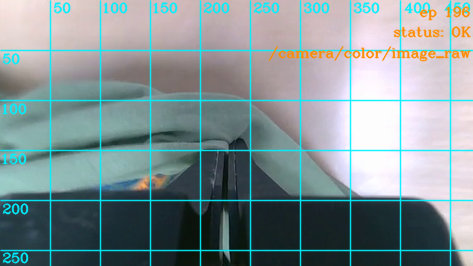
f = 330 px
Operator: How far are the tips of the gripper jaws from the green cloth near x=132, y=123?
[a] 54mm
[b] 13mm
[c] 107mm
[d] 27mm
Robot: a
